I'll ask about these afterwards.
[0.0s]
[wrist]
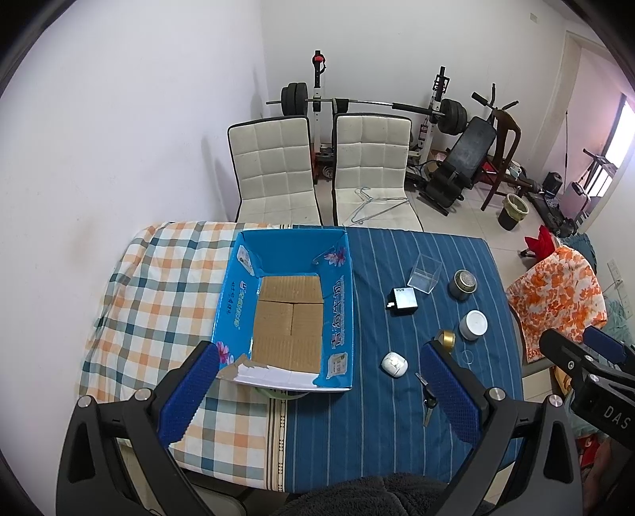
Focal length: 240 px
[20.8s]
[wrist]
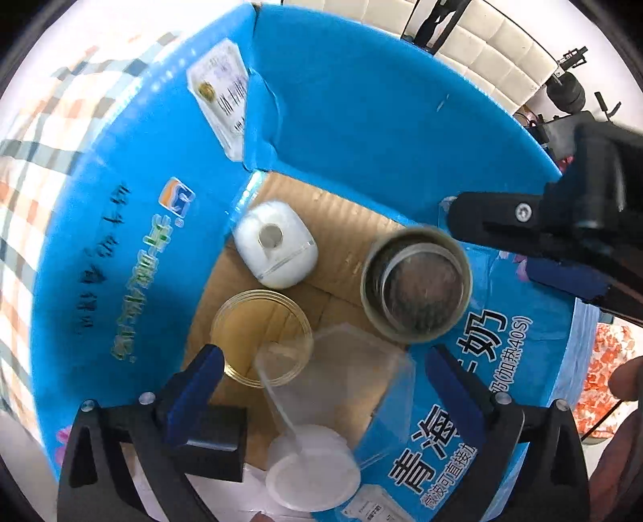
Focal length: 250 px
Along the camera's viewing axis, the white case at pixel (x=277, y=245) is 14.8cm out.
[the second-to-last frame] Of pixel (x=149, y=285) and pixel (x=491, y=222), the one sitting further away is pixel (x=491, y=222).
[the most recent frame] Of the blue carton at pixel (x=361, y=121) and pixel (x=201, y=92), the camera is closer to pixel (x=201, y=92).
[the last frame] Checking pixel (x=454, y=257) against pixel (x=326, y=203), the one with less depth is pixel (x=454, y=257).
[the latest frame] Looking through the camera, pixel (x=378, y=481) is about 14.0cm away.
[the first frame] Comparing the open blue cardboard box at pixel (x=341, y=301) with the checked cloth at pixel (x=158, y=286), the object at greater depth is the checked cloth.
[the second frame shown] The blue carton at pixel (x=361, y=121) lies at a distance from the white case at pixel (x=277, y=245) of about 9.4cm.
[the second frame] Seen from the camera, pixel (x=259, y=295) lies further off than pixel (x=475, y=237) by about 7.0cm.
